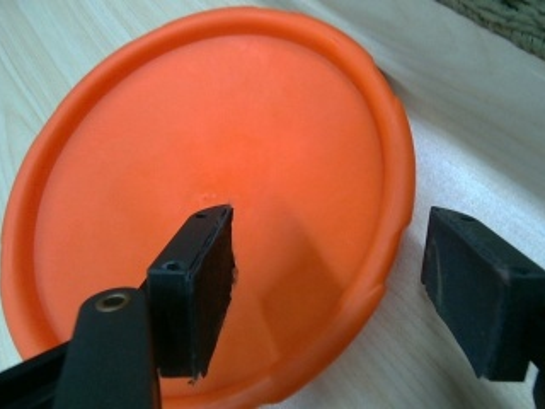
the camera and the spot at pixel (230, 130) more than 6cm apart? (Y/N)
Y
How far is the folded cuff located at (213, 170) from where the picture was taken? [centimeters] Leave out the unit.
No folded cuff visible
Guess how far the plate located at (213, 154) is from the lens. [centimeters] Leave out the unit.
14.4
